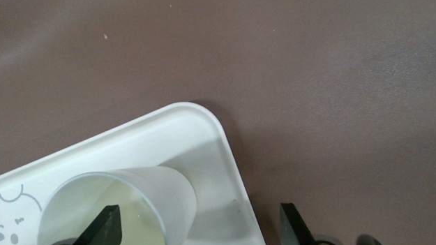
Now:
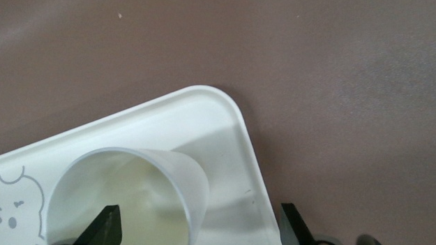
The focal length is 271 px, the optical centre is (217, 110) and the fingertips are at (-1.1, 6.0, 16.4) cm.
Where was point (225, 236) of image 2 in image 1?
[213, 244]
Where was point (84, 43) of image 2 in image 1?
[73, 65]
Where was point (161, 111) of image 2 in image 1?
[147, 128]
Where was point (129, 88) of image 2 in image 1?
[116, 106]
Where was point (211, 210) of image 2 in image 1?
[198, 220]
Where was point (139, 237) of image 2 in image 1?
out of view
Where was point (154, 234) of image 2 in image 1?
out of view
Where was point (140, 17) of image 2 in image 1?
[124, 37]
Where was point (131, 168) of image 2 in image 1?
[121, 184]
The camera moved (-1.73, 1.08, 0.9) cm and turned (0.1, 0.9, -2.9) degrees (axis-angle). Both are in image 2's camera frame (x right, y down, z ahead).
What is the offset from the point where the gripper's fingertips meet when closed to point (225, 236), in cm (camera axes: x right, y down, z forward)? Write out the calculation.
Match in image 1: (213, 244)
Lens distortion: small
Without the rotation = (213, 244) rotated by (-0.1, -0.9, 2.9) degrees = (202, 244)
Shift in x = 202 - 225 = -23 px
Pixels from centre = 202 - 217 = -15 px
Depth = (focal length × move right - pixels from centre × move ahead) / shift = (271 × (-1.73) - (-15) × 0.9) / (-23) = (-468.83 - (-13.5)) / (-23) = -455.33 / (-23) = 19.8 cm
Right of the camera = (x - centre x) × depth / focal length = (225 - 217) × 19.8 / 271 = 0.6 cm
Down from the camera = (y - centre y) × depth / focal length = (236 - 110) × 19.8 / 271 = 9.2 cm
Offset = (right, down, depth) - fingertips = (0.6, 9.2, 19.8) - (-1.1, 6.0, 16.4) = (1.7, 3.2, 3.4) cm
Would closing now pinch that exact spot? no
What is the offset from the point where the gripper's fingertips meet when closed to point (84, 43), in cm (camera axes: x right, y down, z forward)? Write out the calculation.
Match in image 1: (73, 65)
Lens distortion: small
Without the rotation = (73, 65) rotated by (-0.1, -0.9, 2.9) degrees = (70, 58)
Shift in y = 58 - 43 = 15 px
Pixels from centre = 58 - 110 = -52 px
Depth = (focal length × move down - pixels from centre × move ahead) / shift = (271 × 1.08 - (-52) × 0.9) / 15 = (292.68 - (-46.8)) / 15 = 339.48 / 15 = 22.6 cm
Right of the camera ≈ -11.3 cm
Down from the camera ≈ -5.6 cm
Offset = (right, down, depth) - fingertips = (-11.3, -5.6, 22.6) - (-1.1, 6.0, 16.4) = (-10.2, -11.6, 6.2) cm
Would closing now pinch that exact spot? no
